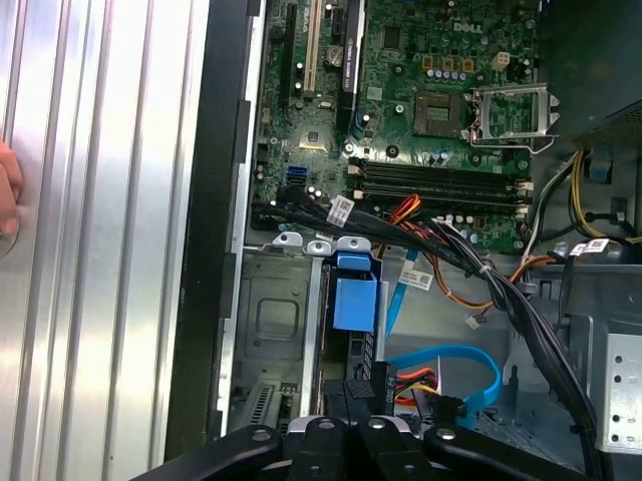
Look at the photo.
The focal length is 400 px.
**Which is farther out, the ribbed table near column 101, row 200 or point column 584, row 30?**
The ribbed table near column 101, row 200.

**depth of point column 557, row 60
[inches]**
Approx. 13.4in.

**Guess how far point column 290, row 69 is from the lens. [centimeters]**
Approx. 34.6cm.

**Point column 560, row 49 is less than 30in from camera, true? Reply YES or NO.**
YES.

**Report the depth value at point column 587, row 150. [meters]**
Approx. 0.343m.

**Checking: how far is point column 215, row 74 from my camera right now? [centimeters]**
Approx. 19.1cm.

